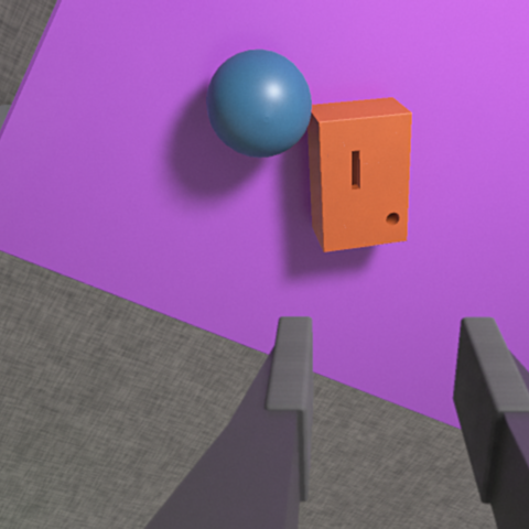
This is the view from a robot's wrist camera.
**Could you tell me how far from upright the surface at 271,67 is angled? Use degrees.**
34

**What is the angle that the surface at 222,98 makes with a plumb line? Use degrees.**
36

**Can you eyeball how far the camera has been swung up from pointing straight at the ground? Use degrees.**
30

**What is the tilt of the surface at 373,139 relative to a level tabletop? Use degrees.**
0

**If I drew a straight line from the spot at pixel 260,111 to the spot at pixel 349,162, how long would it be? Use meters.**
0.07

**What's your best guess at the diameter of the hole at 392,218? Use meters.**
0.01

